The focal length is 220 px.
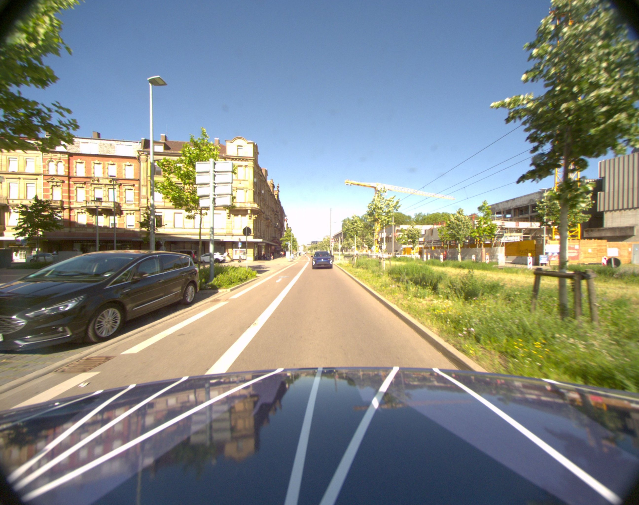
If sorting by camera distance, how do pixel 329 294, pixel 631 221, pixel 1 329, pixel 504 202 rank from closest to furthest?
1. pixel 1 329
2. pixel 329 294
3. pixel 631 221
4. pixel 504 202

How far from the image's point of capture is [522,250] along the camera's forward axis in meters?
29.0

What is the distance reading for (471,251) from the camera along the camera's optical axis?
3424cm

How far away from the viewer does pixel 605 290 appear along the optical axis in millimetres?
9077

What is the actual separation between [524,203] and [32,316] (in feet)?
254

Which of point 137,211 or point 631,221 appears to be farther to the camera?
point 631,221

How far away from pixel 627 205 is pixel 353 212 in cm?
4880

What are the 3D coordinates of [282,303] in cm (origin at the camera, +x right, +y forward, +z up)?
(-128, 754, -162)

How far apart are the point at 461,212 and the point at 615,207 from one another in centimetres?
3783

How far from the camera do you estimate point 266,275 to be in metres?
16.4

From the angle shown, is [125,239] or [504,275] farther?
[125,239]

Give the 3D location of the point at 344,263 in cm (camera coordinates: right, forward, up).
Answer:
(236, 2191, -88)

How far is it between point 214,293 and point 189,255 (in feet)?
71.9

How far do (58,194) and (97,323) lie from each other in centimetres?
4420

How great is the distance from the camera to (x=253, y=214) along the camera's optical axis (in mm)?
35370

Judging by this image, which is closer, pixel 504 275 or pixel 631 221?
pixel 504 275

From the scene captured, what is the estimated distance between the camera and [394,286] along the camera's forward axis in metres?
9.10

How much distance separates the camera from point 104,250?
32.4m

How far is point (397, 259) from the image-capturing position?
3495 cm

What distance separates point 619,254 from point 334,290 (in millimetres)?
36433

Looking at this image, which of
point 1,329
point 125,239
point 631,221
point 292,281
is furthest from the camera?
point 631,221

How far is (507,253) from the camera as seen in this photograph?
31.0 metres

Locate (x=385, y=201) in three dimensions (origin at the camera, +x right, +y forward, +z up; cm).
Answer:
(371, 1285, 305)
